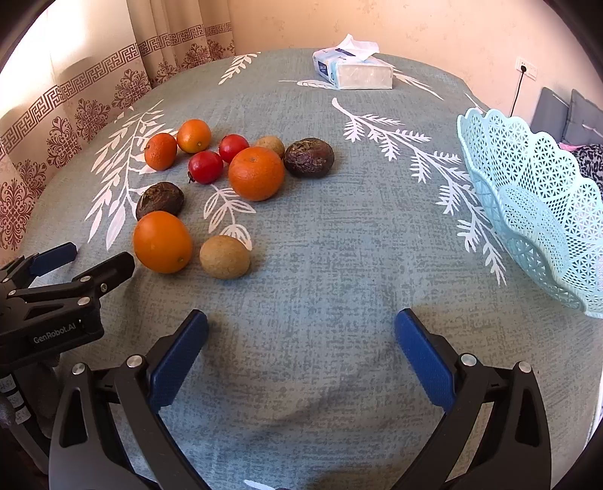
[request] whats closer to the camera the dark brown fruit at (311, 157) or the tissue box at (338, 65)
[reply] the dark brown fruit
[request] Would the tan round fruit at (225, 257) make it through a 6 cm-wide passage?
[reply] yes
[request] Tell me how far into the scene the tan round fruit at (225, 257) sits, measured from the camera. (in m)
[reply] 0.117 m
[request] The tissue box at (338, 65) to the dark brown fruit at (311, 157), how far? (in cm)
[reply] 20.6 cm
